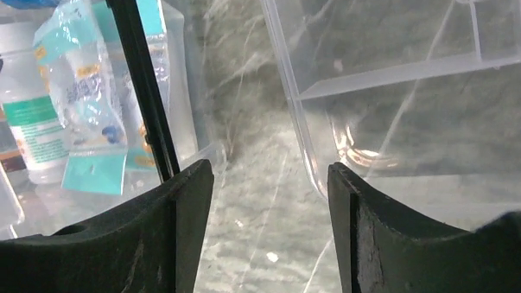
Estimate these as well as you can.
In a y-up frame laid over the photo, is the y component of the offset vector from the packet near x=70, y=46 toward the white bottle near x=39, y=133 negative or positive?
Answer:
Negative
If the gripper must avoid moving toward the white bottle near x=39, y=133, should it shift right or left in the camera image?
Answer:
Right
